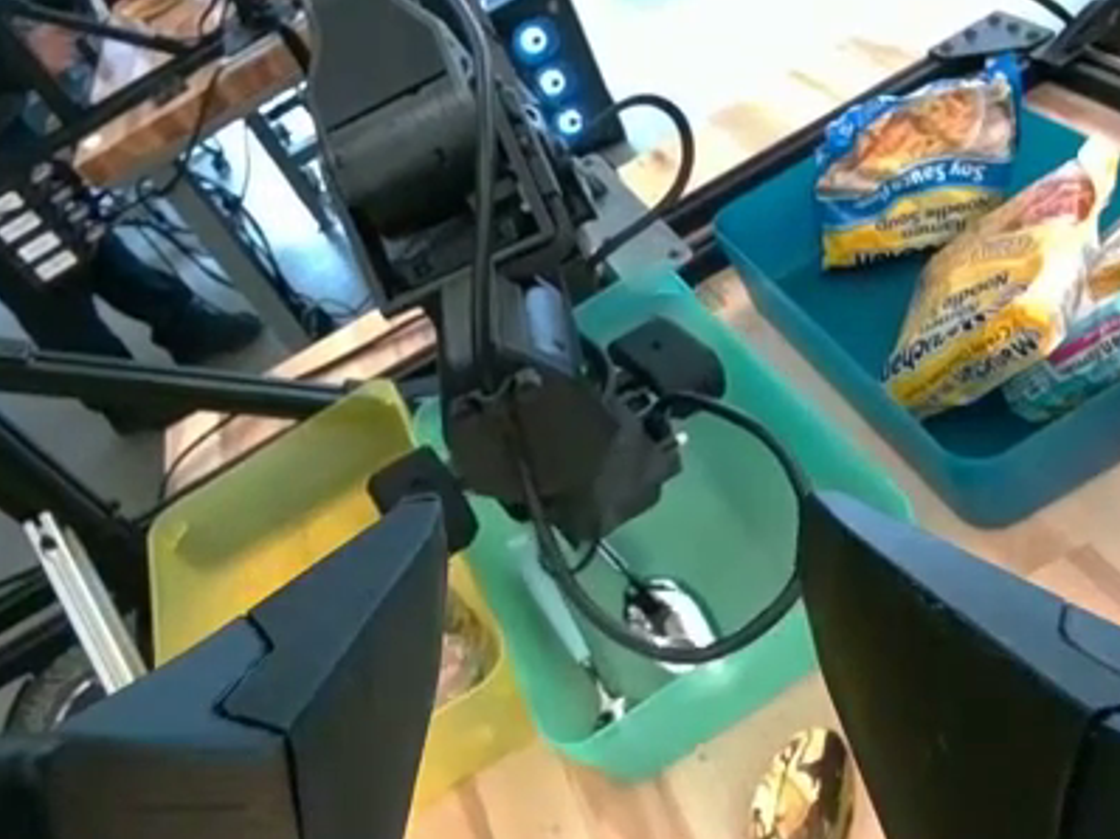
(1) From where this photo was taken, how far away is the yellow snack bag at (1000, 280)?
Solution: 16.4 in
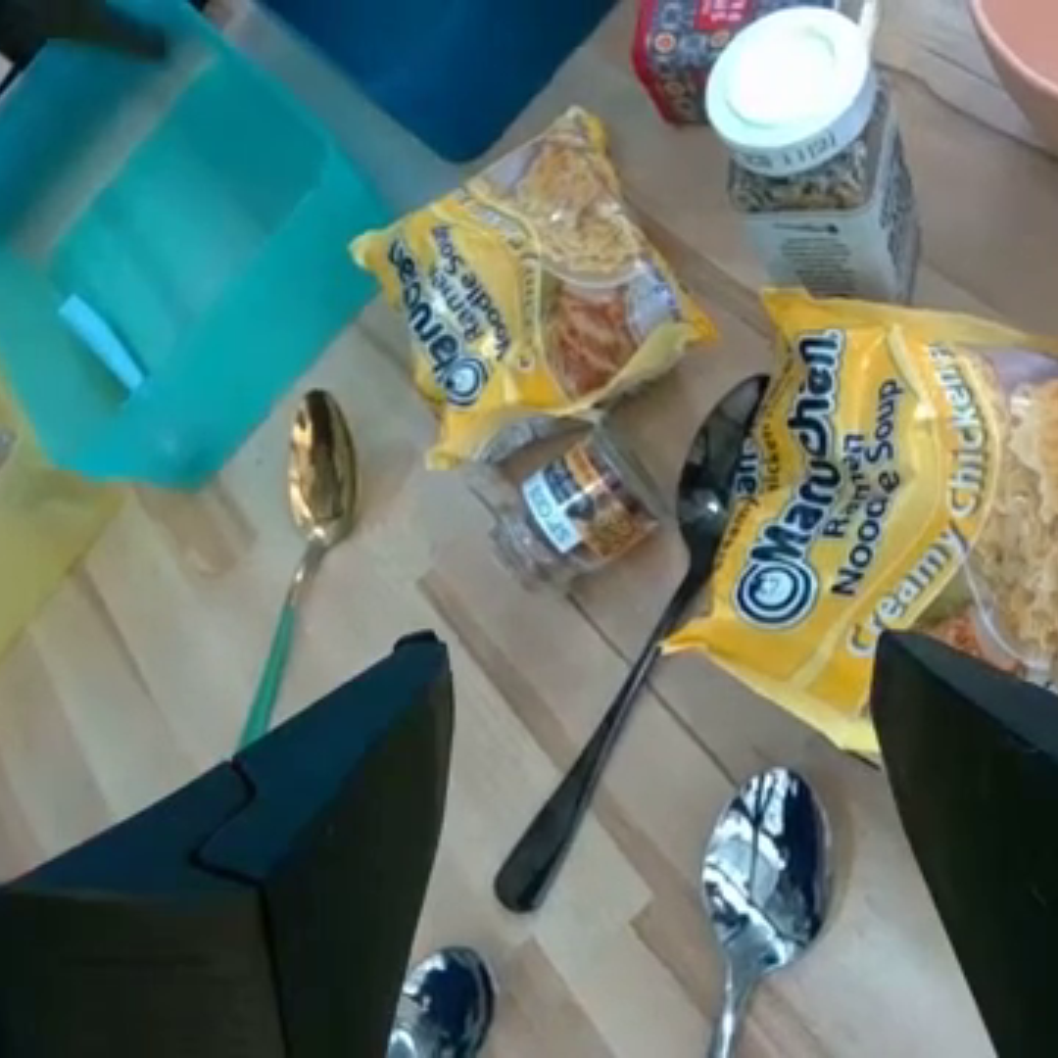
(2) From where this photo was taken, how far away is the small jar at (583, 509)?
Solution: 12.7 in
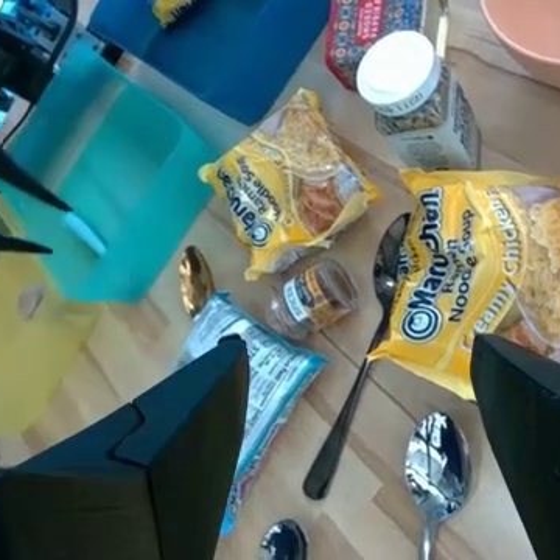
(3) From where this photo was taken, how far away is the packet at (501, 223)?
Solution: 10.6 in
